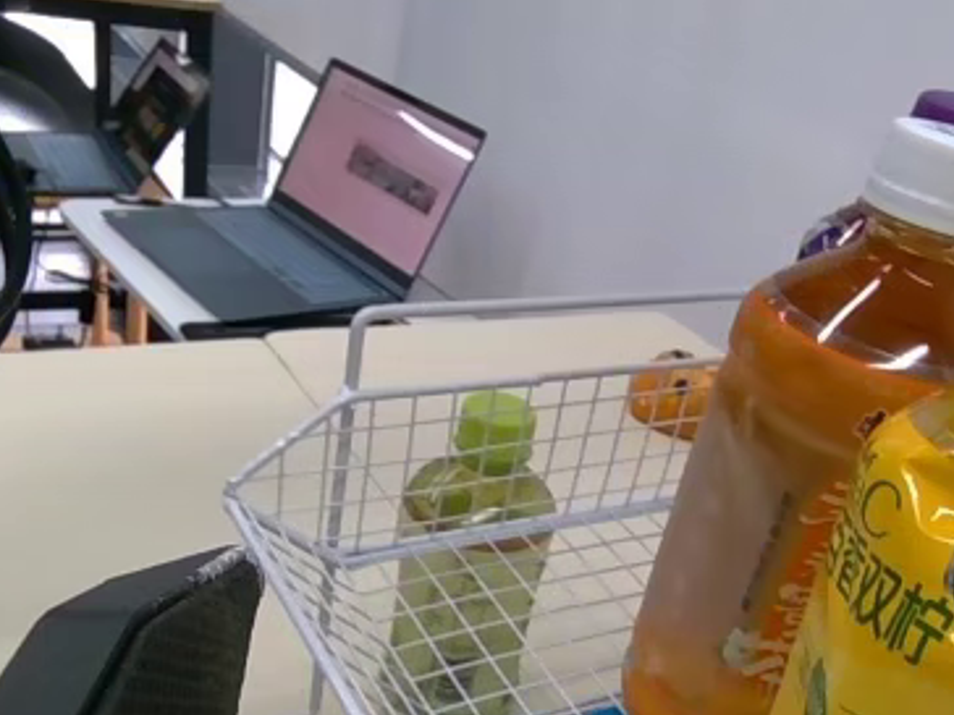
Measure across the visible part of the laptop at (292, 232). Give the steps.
Real size ≈ 34.8 cm
Edge pixels: (196, 298), (460, 118)
Size in pixels = √((460 - 196)² + (298 - 118)²) = 320 px
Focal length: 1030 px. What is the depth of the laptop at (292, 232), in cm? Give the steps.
Distance from the camera = focal length × real size / size in pixels = 1030 × 34.8 / 320 = 112.0 cm
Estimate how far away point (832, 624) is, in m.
0.158
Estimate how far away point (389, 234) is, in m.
1.162
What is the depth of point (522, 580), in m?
0.391
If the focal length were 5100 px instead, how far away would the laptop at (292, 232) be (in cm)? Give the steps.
Distance from the camera = focal length × real size / size in pixels = 5100 × 34.8 / 320 = 554.6 cm
